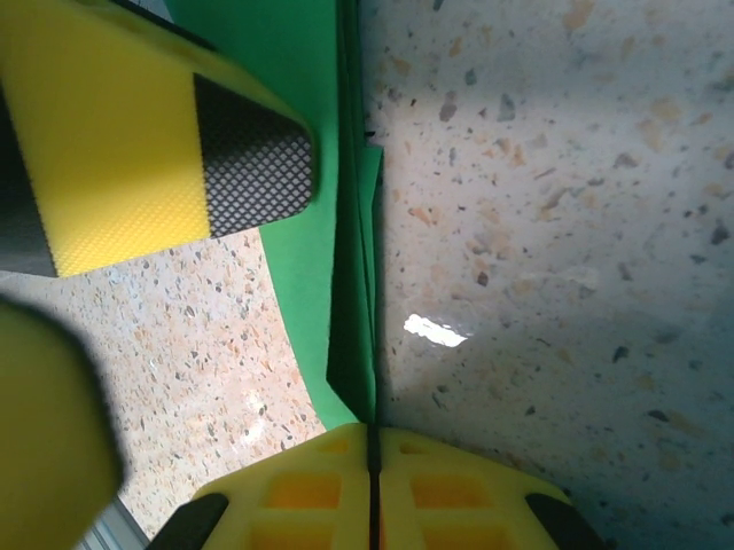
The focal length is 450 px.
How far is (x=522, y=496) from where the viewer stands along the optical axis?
0.062 m

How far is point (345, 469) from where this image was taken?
0.069 meters

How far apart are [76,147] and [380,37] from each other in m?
0.054

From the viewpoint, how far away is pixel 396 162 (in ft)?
0.259

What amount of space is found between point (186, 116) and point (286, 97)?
1.9 centimetres

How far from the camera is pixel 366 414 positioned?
0.298 feet

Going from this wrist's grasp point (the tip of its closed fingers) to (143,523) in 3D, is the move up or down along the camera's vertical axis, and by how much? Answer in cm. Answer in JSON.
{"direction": "down", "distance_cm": 7.8}

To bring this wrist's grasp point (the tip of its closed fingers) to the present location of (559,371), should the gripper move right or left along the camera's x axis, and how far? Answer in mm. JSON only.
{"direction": "right", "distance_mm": 27}

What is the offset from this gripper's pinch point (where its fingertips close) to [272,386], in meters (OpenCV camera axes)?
(-0.026, -0.007, 0.023)

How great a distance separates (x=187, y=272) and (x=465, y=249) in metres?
0.094

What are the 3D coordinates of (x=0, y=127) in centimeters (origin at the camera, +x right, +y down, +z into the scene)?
(-5.8, -2.4, 7.0)

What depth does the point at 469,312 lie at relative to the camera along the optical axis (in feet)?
0.245

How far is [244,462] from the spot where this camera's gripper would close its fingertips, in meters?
0.059

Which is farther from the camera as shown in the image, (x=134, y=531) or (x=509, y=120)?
(x=134, y=531)

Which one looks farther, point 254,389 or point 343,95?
point 254,389

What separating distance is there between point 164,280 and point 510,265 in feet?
0.389

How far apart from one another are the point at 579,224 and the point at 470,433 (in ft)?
0.133

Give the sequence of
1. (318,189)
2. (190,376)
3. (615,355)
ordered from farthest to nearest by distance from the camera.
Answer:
(190,376) > (318,189) > (615,355)

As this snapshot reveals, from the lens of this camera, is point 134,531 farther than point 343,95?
Yes

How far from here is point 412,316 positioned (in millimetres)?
83

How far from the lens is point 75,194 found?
0.076 meters

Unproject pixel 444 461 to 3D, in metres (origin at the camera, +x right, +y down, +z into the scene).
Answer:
(0.012, 0.029, 0.072)

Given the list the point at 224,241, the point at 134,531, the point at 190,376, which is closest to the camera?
the point at 224,241

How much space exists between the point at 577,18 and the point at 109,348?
206 millimetres

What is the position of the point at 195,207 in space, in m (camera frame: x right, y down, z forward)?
(-0.031, -0.013, 0.080)

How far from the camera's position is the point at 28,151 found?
72 mm

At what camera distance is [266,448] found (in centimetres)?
12.4
